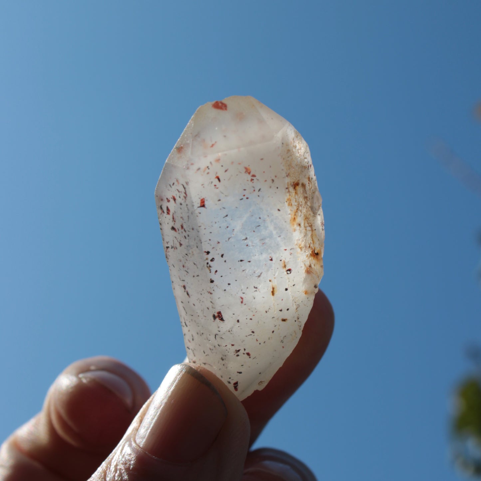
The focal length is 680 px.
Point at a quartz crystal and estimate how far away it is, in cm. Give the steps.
Position in the image: (242, 238)
Edges: (237, 96), (244, 396)
Span in pixels = √((244 - 237)² + (396 - 96)²) = 300 px
Physical span ≈ 4.8 cm
Depth = focal length × physical span / span in pixels = 680 × 4.8 / 300 = 10.9 cm
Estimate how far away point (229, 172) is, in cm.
10.5
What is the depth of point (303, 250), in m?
0.113
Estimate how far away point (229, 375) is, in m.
0.111
